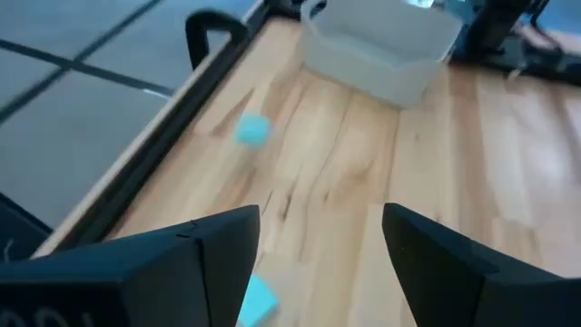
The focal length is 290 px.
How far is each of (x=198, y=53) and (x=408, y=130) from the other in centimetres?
34.1

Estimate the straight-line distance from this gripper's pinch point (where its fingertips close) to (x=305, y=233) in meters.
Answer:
0.182

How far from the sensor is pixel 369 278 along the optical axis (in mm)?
264

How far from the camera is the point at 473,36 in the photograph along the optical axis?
1.536 ft

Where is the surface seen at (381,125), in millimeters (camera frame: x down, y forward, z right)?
(-53, 382, 115)

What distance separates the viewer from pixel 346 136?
14.42 inches

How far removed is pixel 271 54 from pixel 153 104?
1.259 m

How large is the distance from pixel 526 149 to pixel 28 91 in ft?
6.707

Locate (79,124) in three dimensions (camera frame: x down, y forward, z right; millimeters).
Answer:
(-197, 1385, -1019)

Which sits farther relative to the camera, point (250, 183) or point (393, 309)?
point (250, 183)

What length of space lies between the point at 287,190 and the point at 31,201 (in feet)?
4.313

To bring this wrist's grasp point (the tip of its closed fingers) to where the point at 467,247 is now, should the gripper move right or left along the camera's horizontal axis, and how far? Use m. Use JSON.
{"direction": "right", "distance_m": 0.032}

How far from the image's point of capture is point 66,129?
136.5 centimetres

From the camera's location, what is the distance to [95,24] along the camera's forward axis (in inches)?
75.22

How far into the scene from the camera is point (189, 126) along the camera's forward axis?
35.4cm

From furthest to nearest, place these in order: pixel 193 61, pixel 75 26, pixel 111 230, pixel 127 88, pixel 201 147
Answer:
pixel 75 26
pixel 127 88
pixel 193 61
pixel 201 147
pixel 111 230

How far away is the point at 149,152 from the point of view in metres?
0.311

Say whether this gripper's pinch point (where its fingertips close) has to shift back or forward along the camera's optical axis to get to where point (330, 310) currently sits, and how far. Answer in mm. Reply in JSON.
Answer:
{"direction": "forward", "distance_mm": 136}

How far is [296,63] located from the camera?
44.6cm

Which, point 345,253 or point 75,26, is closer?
point 345,253

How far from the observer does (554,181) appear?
34.9 cm

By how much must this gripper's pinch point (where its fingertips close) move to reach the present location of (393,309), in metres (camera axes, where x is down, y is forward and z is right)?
(0.103, 0.140, 0.075)

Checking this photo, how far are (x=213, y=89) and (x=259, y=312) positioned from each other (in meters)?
0.289

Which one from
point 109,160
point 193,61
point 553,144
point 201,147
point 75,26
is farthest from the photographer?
point 75,26

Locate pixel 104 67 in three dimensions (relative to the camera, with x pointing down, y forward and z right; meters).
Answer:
(-0.561, 1.656, -1.073)

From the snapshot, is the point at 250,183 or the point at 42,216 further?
the point at 42,216

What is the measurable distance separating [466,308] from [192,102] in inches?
14.19
